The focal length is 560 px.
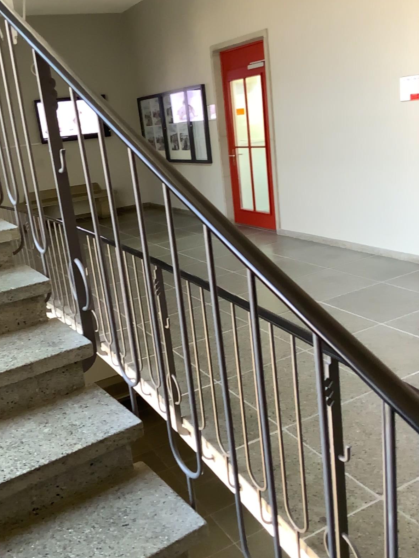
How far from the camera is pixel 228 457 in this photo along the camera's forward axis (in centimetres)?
262

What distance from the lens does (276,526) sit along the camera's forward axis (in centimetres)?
221

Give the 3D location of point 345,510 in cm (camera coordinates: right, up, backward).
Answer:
(43, -74, -181)

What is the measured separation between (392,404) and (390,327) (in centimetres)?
328

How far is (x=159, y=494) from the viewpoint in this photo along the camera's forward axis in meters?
1.54

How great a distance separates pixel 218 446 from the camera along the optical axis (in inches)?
108

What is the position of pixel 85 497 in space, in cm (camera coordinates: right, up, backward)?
(-34, -60, -156)

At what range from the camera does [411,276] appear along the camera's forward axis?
4.86m

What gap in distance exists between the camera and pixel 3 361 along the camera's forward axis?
5.68ft

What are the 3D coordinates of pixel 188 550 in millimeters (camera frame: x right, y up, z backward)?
(-54, -708, -1476)

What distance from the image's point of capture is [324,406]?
3.84ft

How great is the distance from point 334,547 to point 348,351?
1154 millimetres

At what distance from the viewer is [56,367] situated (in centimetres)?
179

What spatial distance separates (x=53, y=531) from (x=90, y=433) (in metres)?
0.27

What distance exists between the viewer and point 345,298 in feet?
15.0
